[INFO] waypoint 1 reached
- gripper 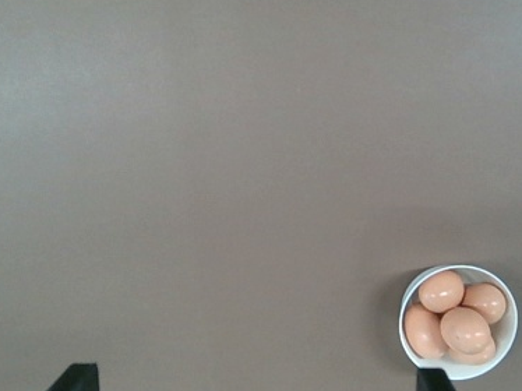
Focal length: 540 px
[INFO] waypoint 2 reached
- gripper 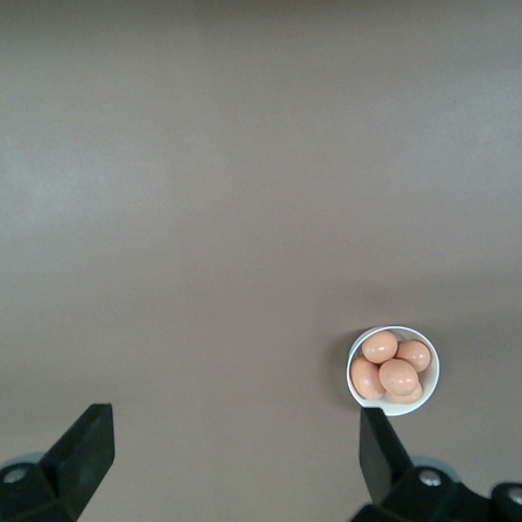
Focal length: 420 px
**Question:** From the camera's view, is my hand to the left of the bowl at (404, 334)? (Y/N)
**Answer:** Y

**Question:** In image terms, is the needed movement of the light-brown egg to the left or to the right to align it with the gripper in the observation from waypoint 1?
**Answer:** Left

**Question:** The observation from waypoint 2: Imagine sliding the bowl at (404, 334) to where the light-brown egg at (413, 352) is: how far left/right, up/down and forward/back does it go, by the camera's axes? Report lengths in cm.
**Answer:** Right: 0.6 cm, down: 2.0 cm, back: 2.1 cm

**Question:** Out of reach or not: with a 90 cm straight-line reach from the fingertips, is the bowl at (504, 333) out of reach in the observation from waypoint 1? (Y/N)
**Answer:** N

